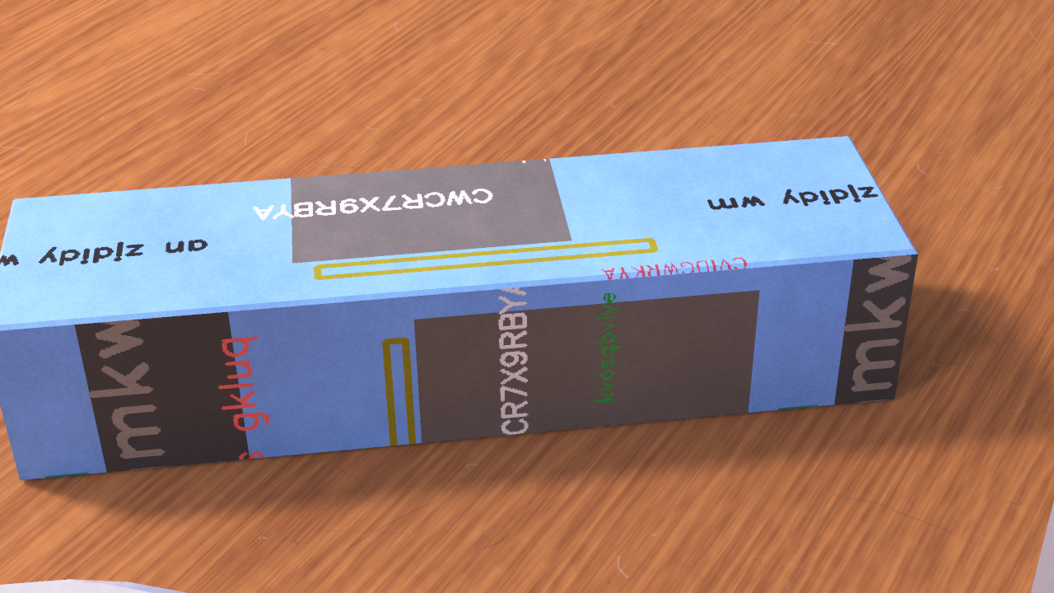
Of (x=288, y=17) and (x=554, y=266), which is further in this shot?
(x=288, y=17)

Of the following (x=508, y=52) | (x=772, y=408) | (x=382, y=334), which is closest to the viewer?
(x=382, y=334)

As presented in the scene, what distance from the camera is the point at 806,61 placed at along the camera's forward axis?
0.465 m

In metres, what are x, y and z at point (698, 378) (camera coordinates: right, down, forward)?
(0.035, 0.017, 0.329)

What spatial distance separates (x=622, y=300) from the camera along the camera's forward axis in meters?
0.314

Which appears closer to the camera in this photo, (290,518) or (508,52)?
(290,518)

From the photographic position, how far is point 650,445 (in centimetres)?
32.9

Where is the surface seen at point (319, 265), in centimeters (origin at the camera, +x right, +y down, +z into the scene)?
(-4.1, -0.6, 31.4)

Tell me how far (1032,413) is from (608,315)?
0.311 feet

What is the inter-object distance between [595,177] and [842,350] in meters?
0.063

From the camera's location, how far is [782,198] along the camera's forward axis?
33.3 centimetres

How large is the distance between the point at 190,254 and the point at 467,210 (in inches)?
2.24

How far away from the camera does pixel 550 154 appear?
1.390 feet

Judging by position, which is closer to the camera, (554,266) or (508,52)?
(554,266)

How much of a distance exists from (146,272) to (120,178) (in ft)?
0.363

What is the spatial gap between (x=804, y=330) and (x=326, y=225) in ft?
0.327

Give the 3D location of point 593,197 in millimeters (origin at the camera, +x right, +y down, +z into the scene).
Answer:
(14, -21, 334)

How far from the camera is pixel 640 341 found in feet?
1.052

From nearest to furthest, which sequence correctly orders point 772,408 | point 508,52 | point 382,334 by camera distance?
1. point 382,334
2. point 772,408
3. point 508,52

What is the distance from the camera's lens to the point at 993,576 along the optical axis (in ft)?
0.978

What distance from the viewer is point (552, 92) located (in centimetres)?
45.1

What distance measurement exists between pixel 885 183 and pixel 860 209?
8.6 cm

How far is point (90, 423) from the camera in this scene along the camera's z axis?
0.315 meters
